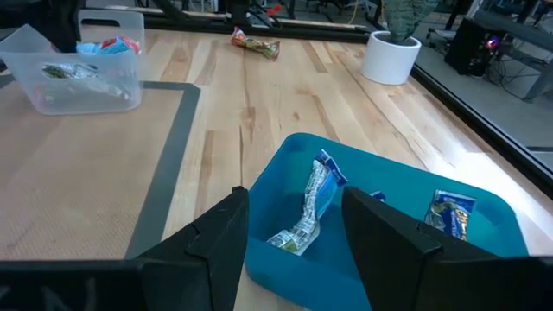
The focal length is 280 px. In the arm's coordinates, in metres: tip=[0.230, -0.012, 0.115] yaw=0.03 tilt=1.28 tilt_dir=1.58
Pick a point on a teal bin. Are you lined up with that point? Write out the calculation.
Teal bin: at (484, 226)
Spot straight below the gripper: below the picture
Error right in the picture: about 0.163 m
Error up in the picture: about 0.066 m
Picture right, in the arm's axes = (cos(yaw), sin(yaw)) = (cos(0.03), sin(0.03)) = (1.000, 0.030)
Picture up, in the arm's axes = (-sin(yaw), cos(yaw)) = (-0.030, 1.000)
Move = error right * picture right + error up * picture up = 0.163 * (1.000, 0.030) + 0.066 * (-0.030, 1.000) = (0.161, 0.071) m
Target = tip + move = (0.230, -0.012) + (0.161, 0.071) = (0.391, 0.059) m
Distance to move = sqrt(0.161^2 + 0.071^2) = 0.176 m
Lined up (within 0.02 m)? 0.176 >= 0.02, so no
